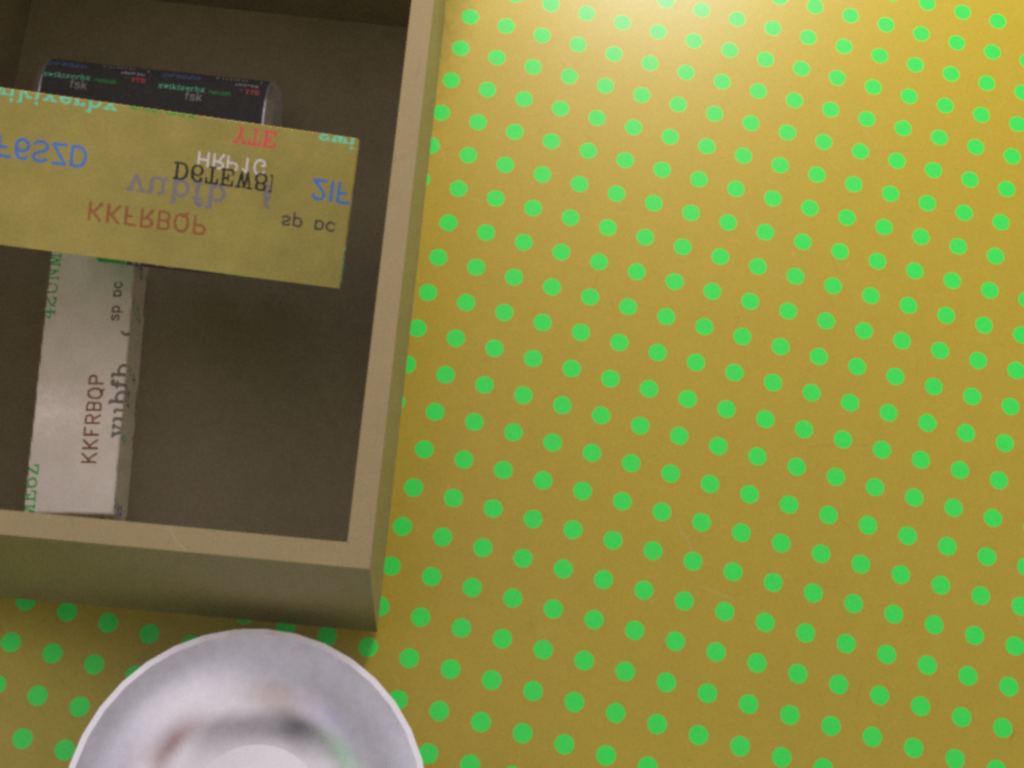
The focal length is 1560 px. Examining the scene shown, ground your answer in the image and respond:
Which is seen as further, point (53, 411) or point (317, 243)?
point (53, 411)

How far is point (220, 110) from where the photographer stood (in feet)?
2.860

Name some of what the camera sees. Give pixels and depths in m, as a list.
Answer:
- box (87, 389): 0.831 m

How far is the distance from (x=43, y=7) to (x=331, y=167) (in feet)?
0.999

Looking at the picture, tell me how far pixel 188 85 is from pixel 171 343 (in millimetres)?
145

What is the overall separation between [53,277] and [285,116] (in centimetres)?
17.4

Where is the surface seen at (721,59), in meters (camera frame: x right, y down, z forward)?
(0.130, -0.201, 0.965)

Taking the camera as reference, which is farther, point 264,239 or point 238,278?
point 238,278

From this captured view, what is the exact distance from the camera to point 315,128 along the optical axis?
93.0cm

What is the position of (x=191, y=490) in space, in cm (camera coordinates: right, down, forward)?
(-17.6, 5.8, 85.7)

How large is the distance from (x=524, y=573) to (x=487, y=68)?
1.026ft

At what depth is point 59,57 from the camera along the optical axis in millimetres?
934

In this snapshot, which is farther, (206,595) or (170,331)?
(170,331)

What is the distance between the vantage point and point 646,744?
832 mm

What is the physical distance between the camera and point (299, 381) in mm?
880

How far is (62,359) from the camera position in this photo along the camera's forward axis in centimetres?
83.5

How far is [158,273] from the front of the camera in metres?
0.895

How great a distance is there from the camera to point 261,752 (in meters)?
0.815
